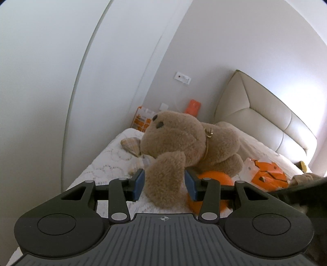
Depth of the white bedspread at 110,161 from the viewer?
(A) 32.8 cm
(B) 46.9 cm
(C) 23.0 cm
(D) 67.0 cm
(C)
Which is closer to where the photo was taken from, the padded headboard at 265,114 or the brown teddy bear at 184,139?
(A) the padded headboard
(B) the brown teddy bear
(B)
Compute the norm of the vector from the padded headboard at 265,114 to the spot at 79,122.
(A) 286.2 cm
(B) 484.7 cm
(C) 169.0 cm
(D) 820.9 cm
(C)
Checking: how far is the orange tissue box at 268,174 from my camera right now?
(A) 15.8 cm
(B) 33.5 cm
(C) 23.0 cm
(B)
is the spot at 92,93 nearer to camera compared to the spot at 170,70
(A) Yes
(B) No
(A)
